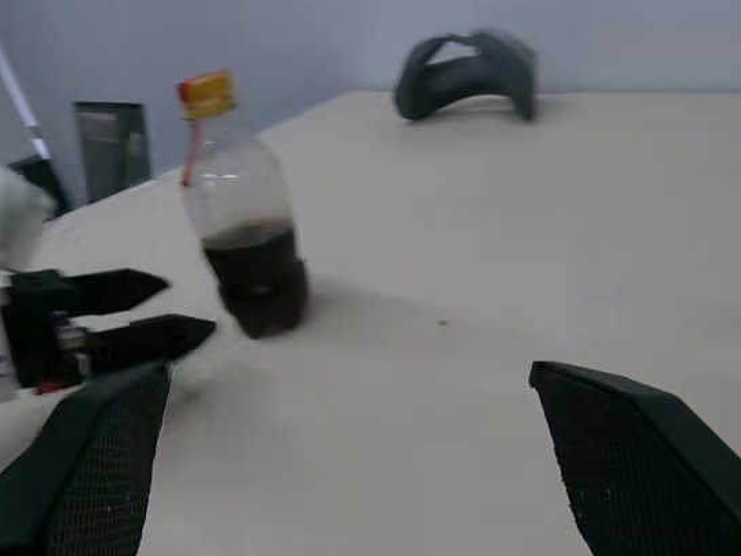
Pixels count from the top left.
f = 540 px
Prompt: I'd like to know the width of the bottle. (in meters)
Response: About 0.059 meters

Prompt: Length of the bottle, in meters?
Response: About 0.156 meters

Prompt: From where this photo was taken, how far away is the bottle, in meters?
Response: About 0.305 meters

